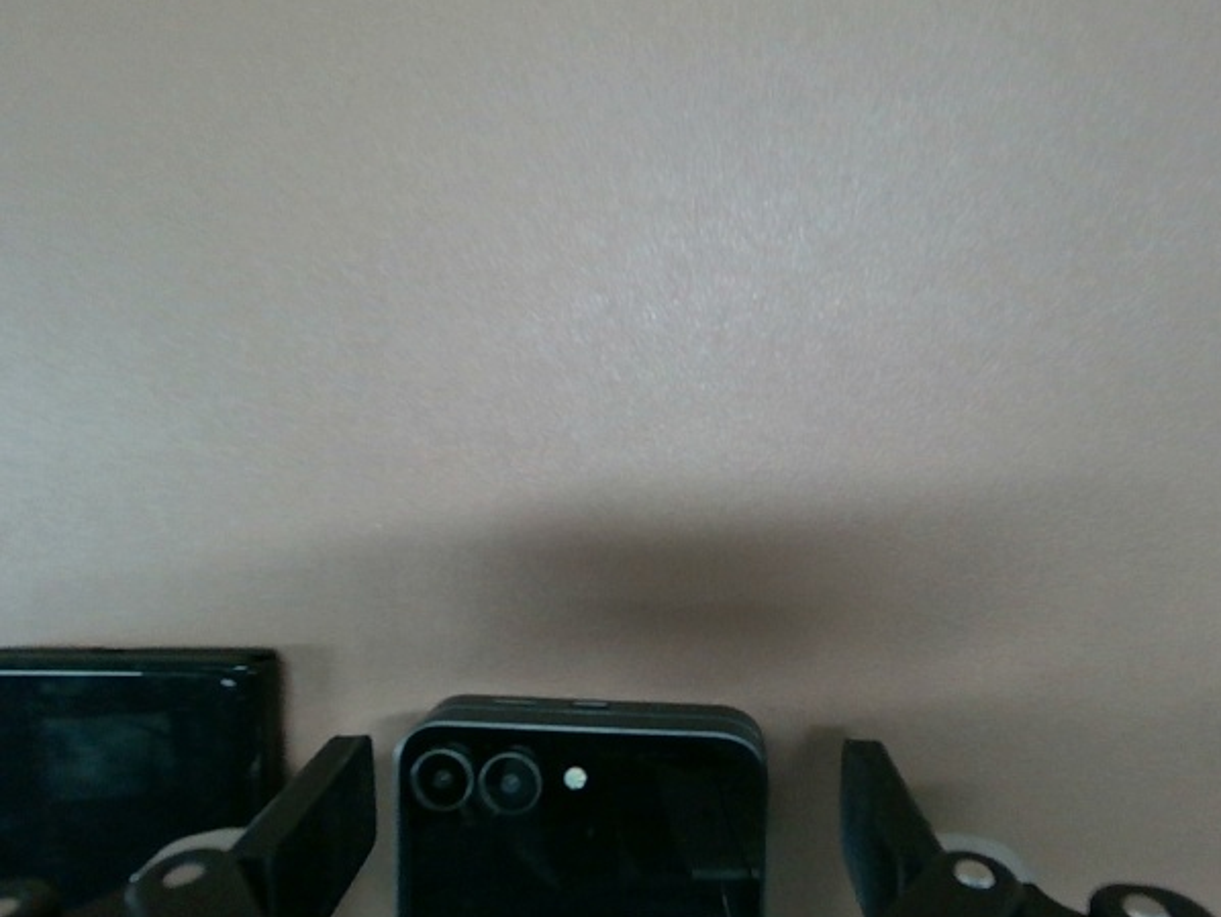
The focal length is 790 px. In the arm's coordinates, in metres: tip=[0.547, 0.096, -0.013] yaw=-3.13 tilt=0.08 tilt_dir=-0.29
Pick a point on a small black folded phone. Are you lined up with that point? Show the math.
Small black folded phone: at (582, 817)
Spot straight below the gripper: (610, 757)
Offset right in the picture ≈ -0.003 m
Offset up in the picture ≈ -0.004 m
Picture right, in the arm's axes = (cos(yaw), sin(yaw)) = (cos(-3.13), sin(-3.13)) = (-1.000, -0.012)
Picture up, in the arm's axes = (-sin(yaw), cos(yaw)) = (0.012, -1.000)
Move = offset right × picture right + offset up × picture up = -0.003 × (-1.000, -0.012) + (-0.004) × (0.012, -1.000) = (0.003, 0.004) m
Goal = tip + move = (0.547, 0.096) + (0.003, 0.004) = (0.550, 0.100) m
Distance to move = √(0.003² + 0.004²) = 0.005 m
Lined up (within 0.02 m)? 0.005 < 0.02, so yes
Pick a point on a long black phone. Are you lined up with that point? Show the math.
Long black phone: at (133, 764)
Spot straight below the gripper: (610, 757)
Offset right in the picture ≈ -0.095 m
Offset up in the picture ≈ 0.003 m
Picture right, in the arm's axes = (cos(yaw), sin(yaw)) = (cos(-3.13), sin(-3.13)) = (-1.000, -0.012)
Picture up, in the arm's axes = (-sin(yaw), cos(yaw)) = (0.012, -1.000)
Move = offset right × picture right + offset up × picture up = -0.095 × (-1.000, -0.012) + 0.003 × (0.012, -1.000) = (0.095, -0.002) m
Goal = tip + move = (0.547, 0.096) + (0.095, -0.002) = (0.642, 0.094) m
Distance to move = √(0.095² + (-0.002)²) = 0.095 m
Lined up (within 0.02 m)? 0.095 ≥ 0.02, so no
